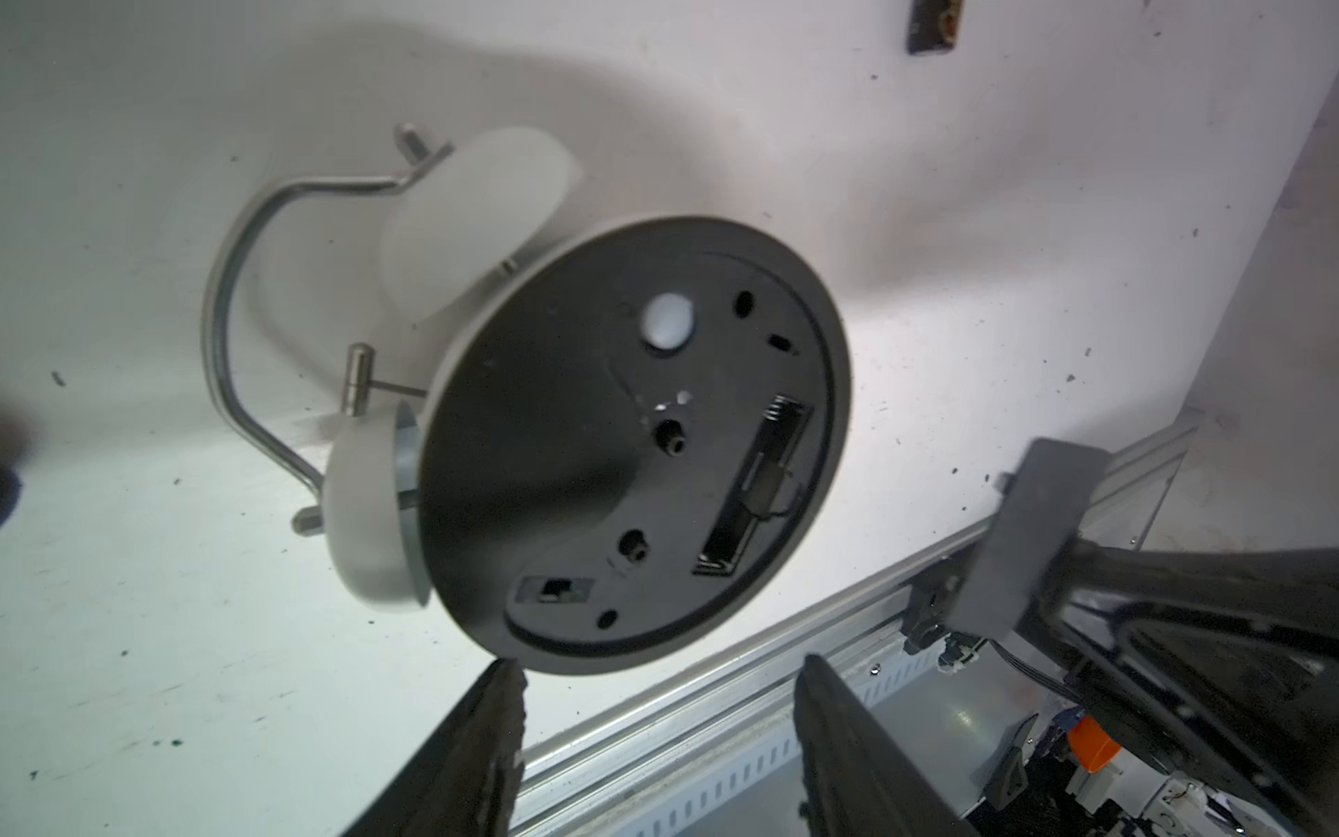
(1) If a level laser beam moves upward across the image from its bottom, which of the bright metal carry handle or the alarm clock does it cross first?
a. the alarm clock b. the bright metal carry handle
Solution: a.
(2) To help a person at the camera spot the alarm clock, should I tell them it's right or left of the bright metal carry handle?
a. left b. right
Solution: b.
(3) Suppose I rotate this shot 90° counterclockwise to make it portrait. Will the alarm clock sit lower or higher in the frame than the bright metal carry handle?
a. lower b. higher
Solution: b.
